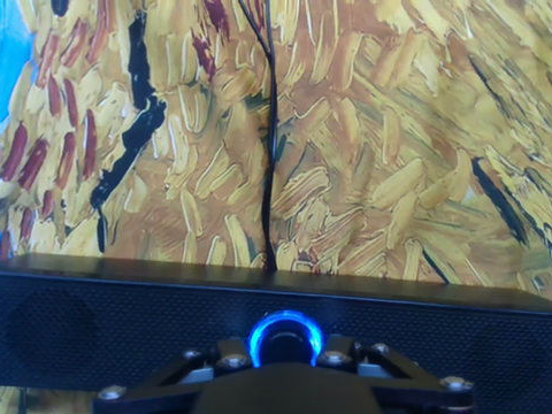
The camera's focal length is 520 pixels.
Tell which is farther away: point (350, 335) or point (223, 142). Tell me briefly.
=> Point (223, 142) is farther.
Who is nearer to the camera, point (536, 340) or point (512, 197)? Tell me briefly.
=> Should be point (536, 340).
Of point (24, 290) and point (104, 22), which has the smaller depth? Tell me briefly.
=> Point (24, 290) is in front.
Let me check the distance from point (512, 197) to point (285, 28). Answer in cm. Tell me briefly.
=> My estimate is 17.1 centimeters.
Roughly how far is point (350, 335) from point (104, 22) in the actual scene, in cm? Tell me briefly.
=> Around 22.1 centimeters, point to point.
